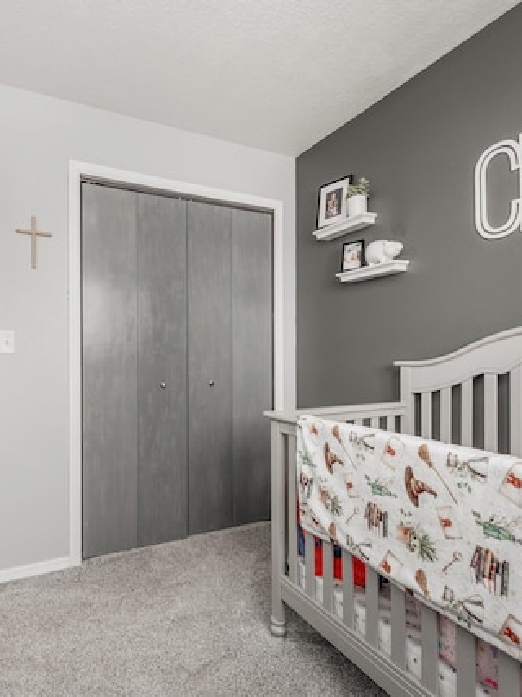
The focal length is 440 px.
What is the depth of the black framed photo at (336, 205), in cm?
242.0
